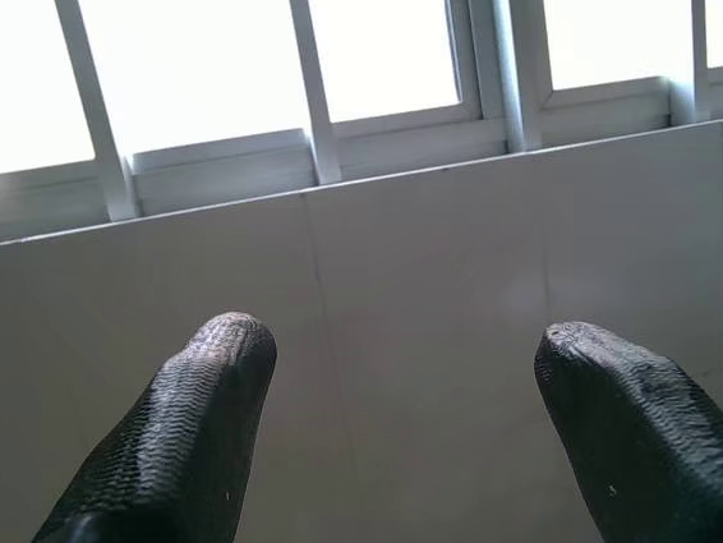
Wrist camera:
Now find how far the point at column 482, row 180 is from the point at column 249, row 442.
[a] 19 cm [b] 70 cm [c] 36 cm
c

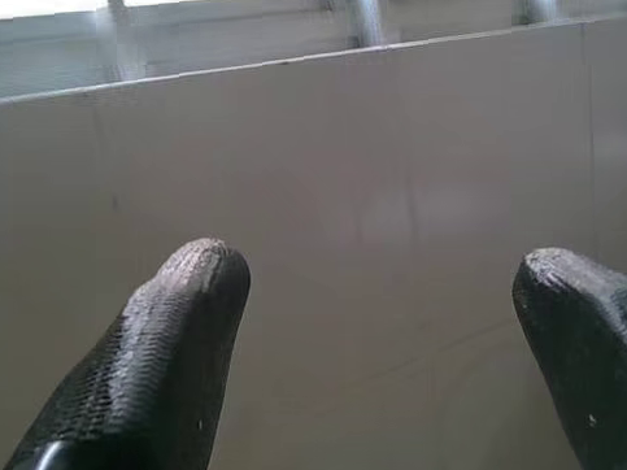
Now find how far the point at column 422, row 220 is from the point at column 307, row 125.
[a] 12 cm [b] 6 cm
a

